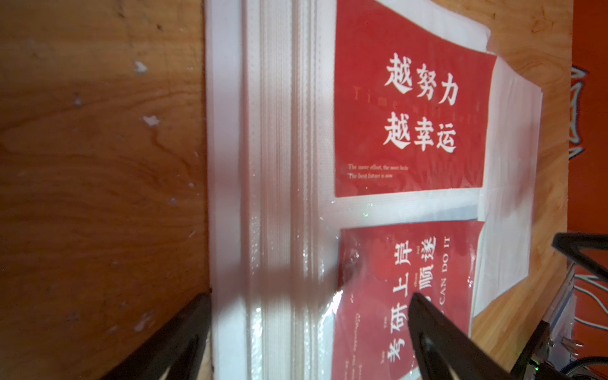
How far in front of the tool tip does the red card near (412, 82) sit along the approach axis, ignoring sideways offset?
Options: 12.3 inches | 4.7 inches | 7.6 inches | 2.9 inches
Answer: 2.9 inches
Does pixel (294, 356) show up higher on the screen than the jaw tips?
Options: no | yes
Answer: no
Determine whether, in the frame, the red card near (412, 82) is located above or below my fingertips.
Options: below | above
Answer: above
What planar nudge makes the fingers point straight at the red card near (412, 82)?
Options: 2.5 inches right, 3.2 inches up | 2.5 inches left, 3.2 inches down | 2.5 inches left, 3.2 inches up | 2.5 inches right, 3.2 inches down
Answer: 2.5 inches right, 3.2 inches up
